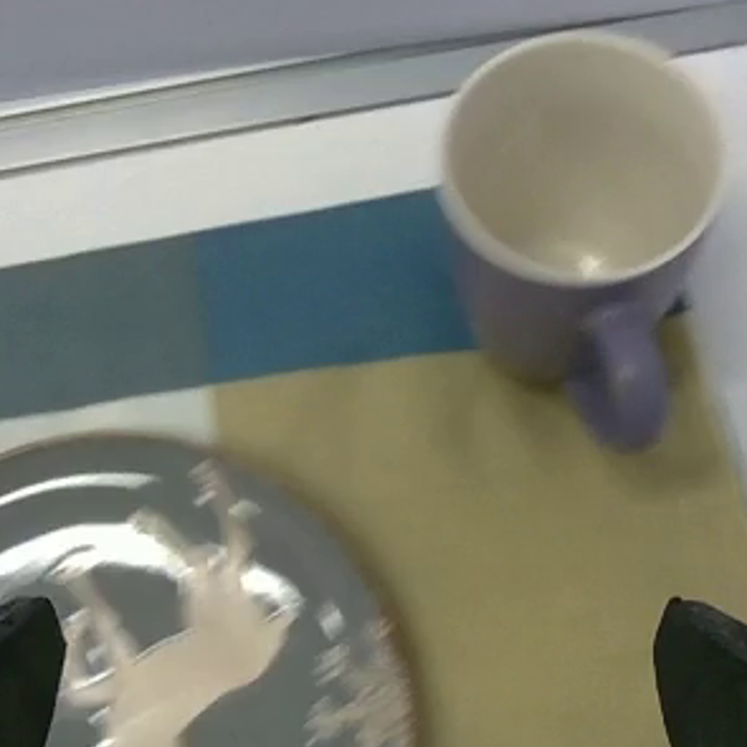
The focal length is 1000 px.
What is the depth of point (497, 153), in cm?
29.2
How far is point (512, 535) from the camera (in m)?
0.343
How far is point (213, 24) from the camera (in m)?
0.410
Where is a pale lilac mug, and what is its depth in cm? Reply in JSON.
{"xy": [588, 181], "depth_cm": 30.1}
